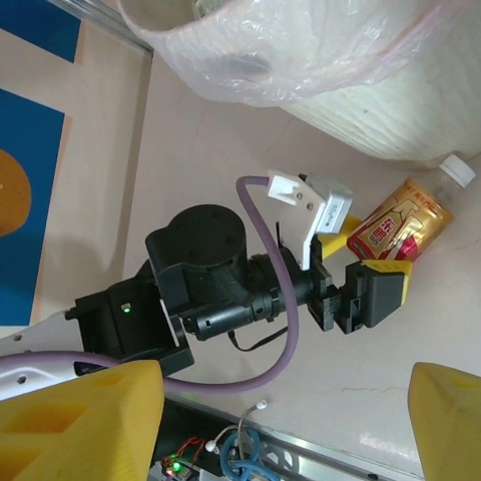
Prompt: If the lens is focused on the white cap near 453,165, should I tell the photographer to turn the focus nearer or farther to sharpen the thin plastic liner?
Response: Nearer.

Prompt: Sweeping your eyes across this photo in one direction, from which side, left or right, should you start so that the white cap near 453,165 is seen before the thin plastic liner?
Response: Right.

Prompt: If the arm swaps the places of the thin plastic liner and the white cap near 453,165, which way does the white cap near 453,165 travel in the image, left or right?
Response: Left.

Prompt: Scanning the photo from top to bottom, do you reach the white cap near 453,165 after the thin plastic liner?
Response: Yes.

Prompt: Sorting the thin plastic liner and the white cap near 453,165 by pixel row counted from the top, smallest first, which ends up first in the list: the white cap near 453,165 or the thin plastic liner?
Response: The thin plastic liner.

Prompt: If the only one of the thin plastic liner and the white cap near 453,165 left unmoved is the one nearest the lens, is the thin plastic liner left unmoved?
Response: Yes.

